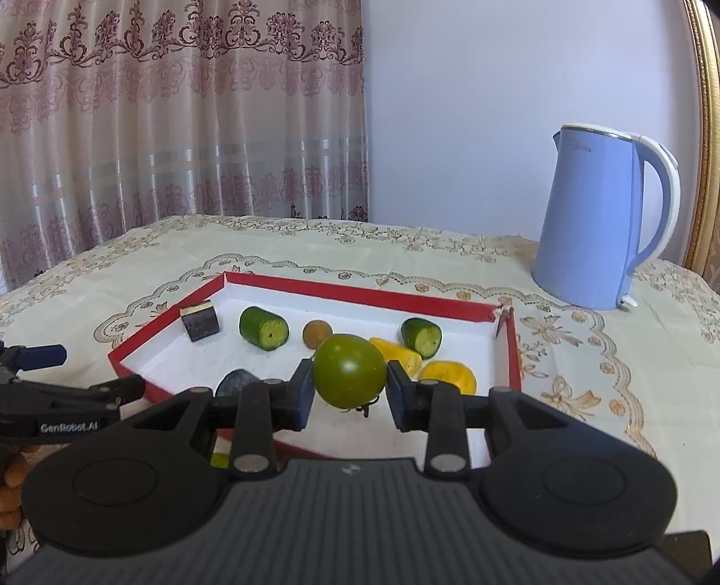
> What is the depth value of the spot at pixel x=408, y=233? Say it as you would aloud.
six hundred twelve millimetres
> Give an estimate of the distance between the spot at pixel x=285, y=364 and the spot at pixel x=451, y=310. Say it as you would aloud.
one hundred sixty-one millimetres
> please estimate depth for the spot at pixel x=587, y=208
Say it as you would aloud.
three hundred twenty-eight millimetres
